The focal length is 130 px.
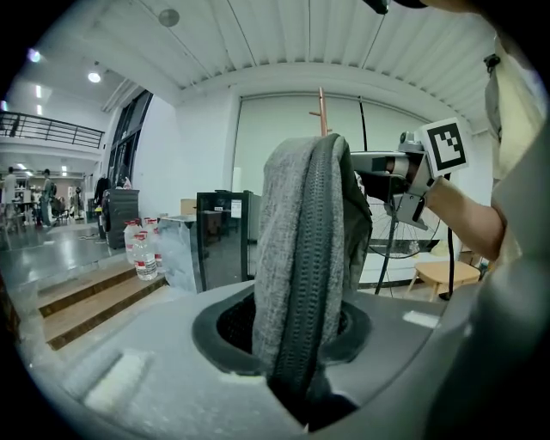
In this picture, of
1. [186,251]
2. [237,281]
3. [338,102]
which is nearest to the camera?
[237,281]

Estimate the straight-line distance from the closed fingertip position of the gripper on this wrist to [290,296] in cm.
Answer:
4.7

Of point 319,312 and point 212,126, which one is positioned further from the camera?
point 212,126

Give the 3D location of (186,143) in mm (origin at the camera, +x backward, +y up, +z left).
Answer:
(-1582, 1133, 1367)

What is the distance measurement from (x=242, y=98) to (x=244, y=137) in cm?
75.2

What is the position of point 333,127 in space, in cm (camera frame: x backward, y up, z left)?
(-144.5, 119.9, -75.6)

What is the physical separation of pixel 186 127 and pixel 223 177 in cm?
118.7

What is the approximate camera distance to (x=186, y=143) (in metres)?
1.584

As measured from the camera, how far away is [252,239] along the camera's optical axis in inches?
33.95

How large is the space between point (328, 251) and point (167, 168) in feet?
8.429

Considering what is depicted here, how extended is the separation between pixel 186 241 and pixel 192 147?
141.4 centimetres

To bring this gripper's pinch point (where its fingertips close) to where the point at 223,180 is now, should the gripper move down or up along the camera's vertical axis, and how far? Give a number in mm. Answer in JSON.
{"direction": "up", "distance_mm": 531}

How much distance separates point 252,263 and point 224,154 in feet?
4.593

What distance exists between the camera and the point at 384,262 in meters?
0.887

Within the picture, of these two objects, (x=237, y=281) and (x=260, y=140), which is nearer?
(x=237, y=281)

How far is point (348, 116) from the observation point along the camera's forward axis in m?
1.387

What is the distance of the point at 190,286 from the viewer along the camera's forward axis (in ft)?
3.718

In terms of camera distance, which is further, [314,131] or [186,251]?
[314,131]

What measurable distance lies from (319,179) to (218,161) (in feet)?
5.864

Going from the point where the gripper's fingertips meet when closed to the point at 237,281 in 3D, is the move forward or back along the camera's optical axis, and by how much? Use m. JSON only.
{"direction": "forward", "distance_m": 0.728}

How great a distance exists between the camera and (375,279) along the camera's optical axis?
4.602 ft

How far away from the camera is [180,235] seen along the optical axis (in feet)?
3.512

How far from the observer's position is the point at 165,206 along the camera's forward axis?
174.5 centimetres

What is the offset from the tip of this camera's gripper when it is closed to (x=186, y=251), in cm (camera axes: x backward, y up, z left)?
(-96.8, -27.9, 88.0)

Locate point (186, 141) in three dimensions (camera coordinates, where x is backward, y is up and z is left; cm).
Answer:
(-158.2, 116.8, 139.1)

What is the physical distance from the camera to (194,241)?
1.083 m

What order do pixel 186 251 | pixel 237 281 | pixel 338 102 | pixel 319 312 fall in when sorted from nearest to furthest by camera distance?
1. pixel 319 312
2. pixel 237 281
3. pixel 186 251
4. pixel 338 102
